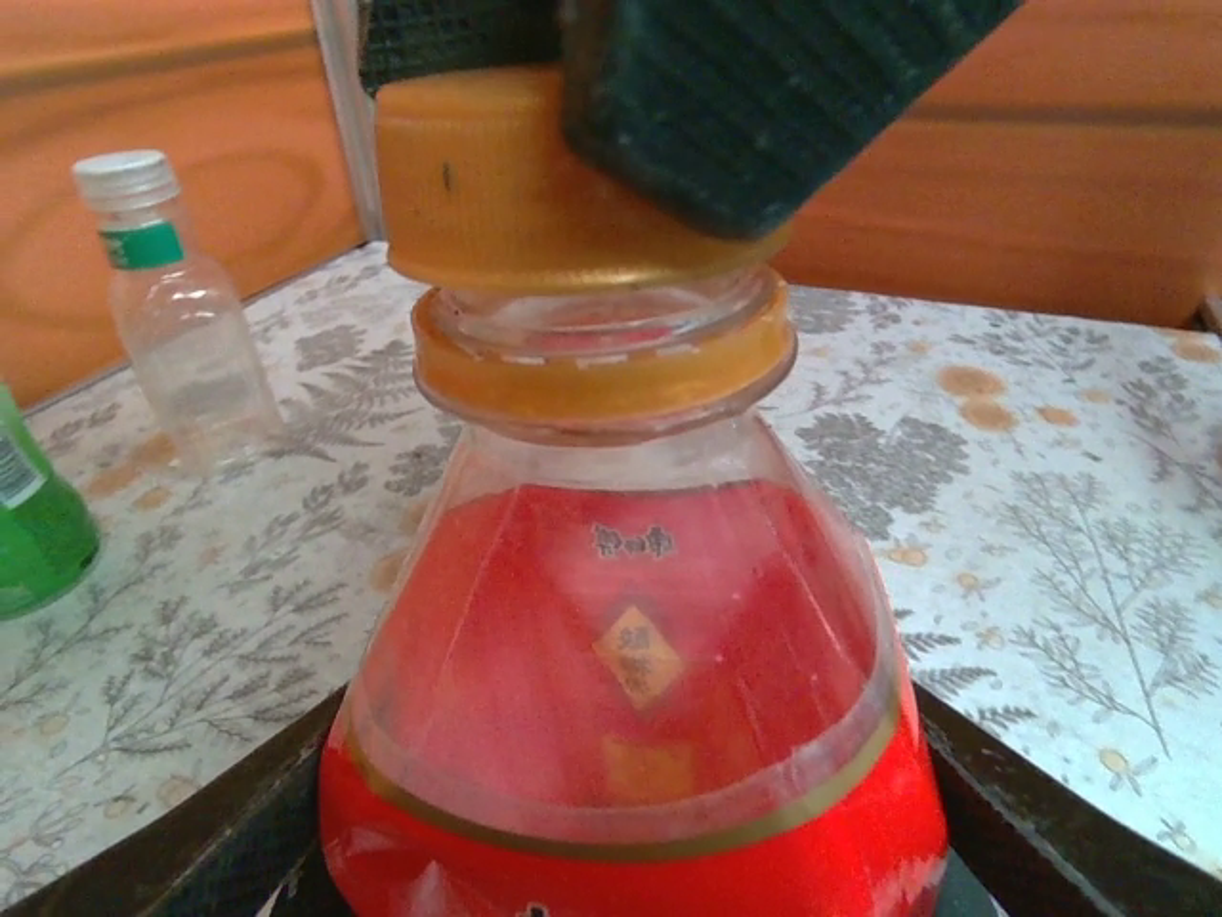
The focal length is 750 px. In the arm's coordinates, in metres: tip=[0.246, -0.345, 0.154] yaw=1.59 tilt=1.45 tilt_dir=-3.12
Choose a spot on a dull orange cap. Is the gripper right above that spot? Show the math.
Dull orange cap: at (537, 230)
Going straight down, the gripper lands at: (625, 713)
Error right in the image: about -0.002 m
Error up in the image: about -0.008 m, ignoring height (the point only appears above the landing spot because of the viewpoint)
Image right, in the arm's axes = (cos(yaw), sin(yaw)) = (cos(1.59), sin(1.59)) = (-0.019, 1.000)
Image up, in the arm's axes = (-sin(yaw), cos(yaw)) = (-1.000, -0.019)
Move = error right * image right + error up * image up = -0.002 * (-0.019, 1.000) + (-0.008) * (-1.000, -0.019) = (0.008, -0.002) m
New position = tip + move = (0.246, -0.345) + (0.008, -0.002) = (0.254, -0.347) m
Length of the move = sqrt(0.008^2 + (-0.002)^2) = 0.008 m
Lined up (within 0.02 m)? 0.008 < 0.02, so yes
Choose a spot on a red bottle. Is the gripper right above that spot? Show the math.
Red bottle: at (631, 702)
Going straight down, the gripper lands at: (625, 713)
Error right in the image: about 0.002 m
Error up in the image: about -0.020 m
Image right, in the arm's axes = (cos(yaw), sin(yaw)) = (cos(1.59), sin(1.59)) = (-0.019, 1.000)
Image up, in the arm's axes = (-sin(yaw), cos(yaw)) = (-1.000, -0.019)
Move = error right * image right + error up * image up = 0.002 * (-0.019, 1.000) + (-0.020) * (-1.000, -0.019) = (0.020, 0.002) m
New position = tip + move = (0.246, -0.345) + (0.020, 0.002) = (0.266, -0.343) m
Length of the move = sqrt(0.020^2 + 0.002^2) = 0.02010 m
Lined up (within 0.02 m)? 0.02010 >= 0.02, so no
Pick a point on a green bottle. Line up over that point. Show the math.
Green bottle: at (48, 533)
Going straight down, the gripper lands at: (625, 713)
Error right in the image: about -0.258 m
Error up in the image: about 0.189 m
Image right, in the arm's axes = (cos(yaw), sin(yaw)) = (cos(1.59), sin(1.59)) = (-0.019, 1.000)
Image up, in the arm's axes = (-sin(yaw), cos(yaw)) = (-1.000, -0.019)
Move = error right * image right + error up * image up = -0.258 * (-0.019, 1.000) + 0.189 * (-1.000, -0.019) = (-0.184, -0.262) m
New position = tip + move = (0.246, -0.345) + (-0.184, -0.262) = (0.062, -0.607) m
Length of the move = sqrt((-0.184)^2 + (-0.262)^2) = 0.320 m
Lined up already (within 0.02 m)? 0.320 >= 0.02, so no
